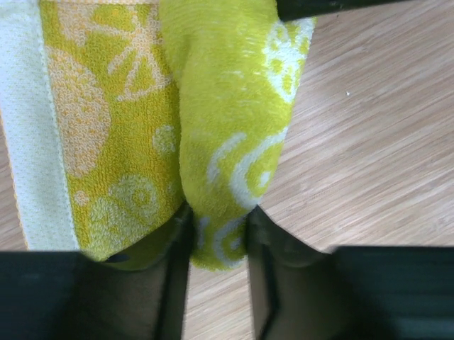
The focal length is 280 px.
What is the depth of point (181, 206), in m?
0.13
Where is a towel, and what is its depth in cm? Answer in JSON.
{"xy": [153, 108], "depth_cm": 12.2}
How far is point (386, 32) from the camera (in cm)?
14.0
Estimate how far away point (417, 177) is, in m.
0.17
